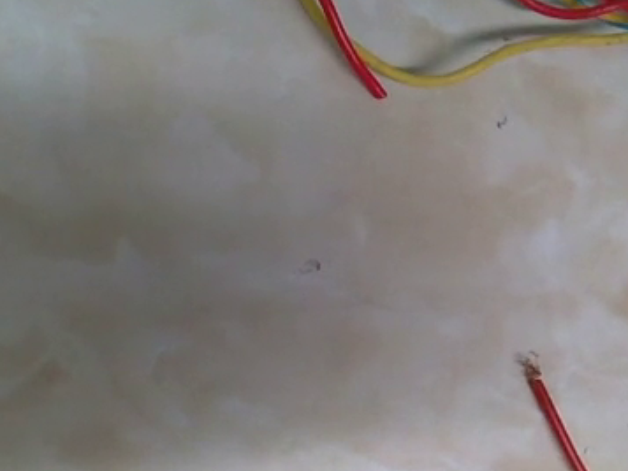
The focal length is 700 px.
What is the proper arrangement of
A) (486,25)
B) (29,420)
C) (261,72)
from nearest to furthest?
(29,420) < (261,72) < (486,25)

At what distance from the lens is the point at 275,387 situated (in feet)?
0.54

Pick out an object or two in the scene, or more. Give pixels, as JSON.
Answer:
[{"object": "cables", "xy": [581, 4]}]

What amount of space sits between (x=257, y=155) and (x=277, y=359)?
1.98 inches

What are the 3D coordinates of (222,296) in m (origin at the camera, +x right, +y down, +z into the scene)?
(-0.022, 0.015, 0.165)

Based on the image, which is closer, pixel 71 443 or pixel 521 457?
pixel 71 443

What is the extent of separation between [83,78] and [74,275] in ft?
0.15

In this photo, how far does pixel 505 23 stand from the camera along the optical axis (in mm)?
199

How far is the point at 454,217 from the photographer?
7.30 inches

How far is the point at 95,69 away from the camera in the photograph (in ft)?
0.54

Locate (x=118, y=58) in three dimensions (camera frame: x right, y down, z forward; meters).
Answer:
(-0.046, -0.042, 0.167)

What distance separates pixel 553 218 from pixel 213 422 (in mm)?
108

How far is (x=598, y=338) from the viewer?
193mm

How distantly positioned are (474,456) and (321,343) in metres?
0.05

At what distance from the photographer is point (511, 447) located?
18.0cm

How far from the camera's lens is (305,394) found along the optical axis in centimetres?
16.7

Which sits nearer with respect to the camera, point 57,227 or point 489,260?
point 57,227

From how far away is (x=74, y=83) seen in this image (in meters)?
0.16
